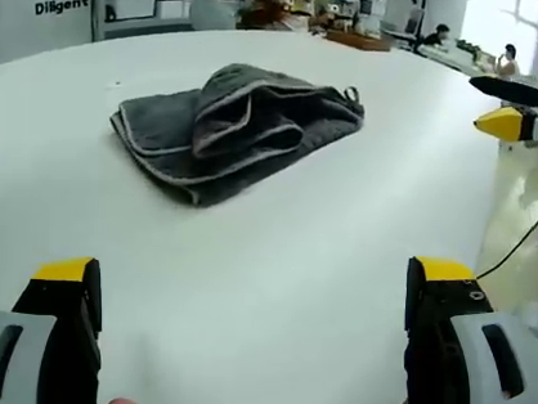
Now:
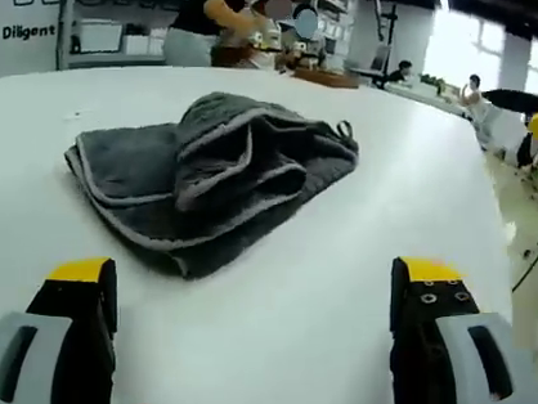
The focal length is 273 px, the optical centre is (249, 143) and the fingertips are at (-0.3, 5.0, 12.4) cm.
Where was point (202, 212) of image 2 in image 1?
[210, 159]
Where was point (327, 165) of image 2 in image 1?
[330, 126]
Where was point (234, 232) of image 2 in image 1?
[236, 174]
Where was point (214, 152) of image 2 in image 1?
[221, 115]
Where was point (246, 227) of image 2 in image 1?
[246, 171]
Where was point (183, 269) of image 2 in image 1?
[194, 199]
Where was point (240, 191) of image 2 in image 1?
[240, 144]
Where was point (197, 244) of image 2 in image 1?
[206, 181]
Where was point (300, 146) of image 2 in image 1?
[303, 109]
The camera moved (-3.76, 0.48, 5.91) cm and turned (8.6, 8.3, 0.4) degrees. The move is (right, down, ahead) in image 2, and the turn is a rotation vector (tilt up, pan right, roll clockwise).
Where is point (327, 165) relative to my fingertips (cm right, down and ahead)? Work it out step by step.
In image 1: (330, 126)
Lens distortion: small
Without the rotation = (330, 126) rotated by (-8.6, -8.3, -0.4) degrees = (289, 167)
Disparity in x = 289 - 327 = -38 px
Pixels from centre = 289 - 249 = 40 px
Depth = (focal length * move right - pixels from centre * move ahead) / disparity = (273 * (-3.76) - 40 * 5.91) / (-38) = (-1026.48 - 236.4) / (-38) = -1262.88 / (-38) = 33.2 cm
Right of the camera ≈ 9.7 cm
Down from the camera ≈ 2.8 cm
Offset = (right, down, depth) - fingertips = (9.7, 2.8, 33.2) - (-0.3, 5.0, 12.4) = (10.0, -2.2, 20.8) cm
Would the fingertips close on that exact spot? no
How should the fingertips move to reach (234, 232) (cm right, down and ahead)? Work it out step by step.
In image 1: (236, 174)
Lens distortion: small
Without the rotation = (236, 174) rotated by (-8.6, -8.3, -0.4) degrees = (195, 218)
Disparity in x = 195 - 234 = -39 px
Pixels from centre = 195 - 249 = -54 px
Depth = (focal length * move right - pixels from centre * move ahead) / disparity = (273 * (-3.76) - (-54) * 5.91) / (-39) = (-1026.48 - (-319.14)) / (-39) = -707.34 / (-39) = 18.1 cm
Right of the camera ≈ -1.0 cm
Down from the camera ≈ 6.2 cm
Offset = (right, down, depth) - fingertips = (-1.0, 6.2, 18.1) - (-0.3, 5.0, 12.4) = (-0.7, 1.2, 5.7) cm
Would the fingertips close on that exact spot? no
